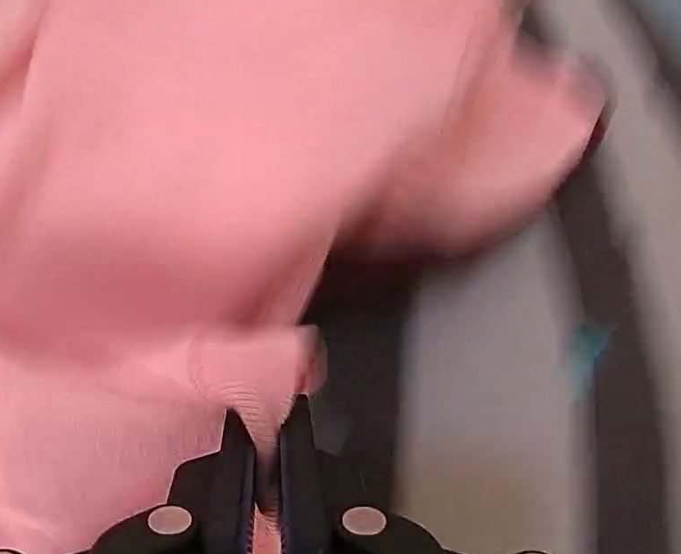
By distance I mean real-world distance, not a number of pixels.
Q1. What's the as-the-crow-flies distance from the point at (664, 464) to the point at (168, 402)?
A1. 16.1 centimeters

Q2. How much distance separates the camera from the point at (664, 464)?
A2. 15.8 centimeters

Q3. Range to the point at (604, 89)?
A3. 25.8 centimeters

